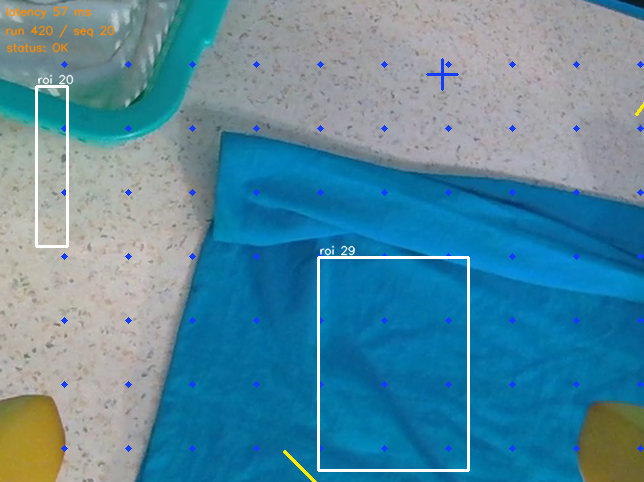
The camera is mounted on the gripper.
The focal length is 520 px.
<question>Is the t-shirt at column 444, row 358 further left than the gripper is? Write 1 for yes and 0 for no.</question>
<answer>0</answer>
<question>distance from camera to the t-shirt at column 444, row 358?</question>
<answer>34.0 cm or so.</answer>
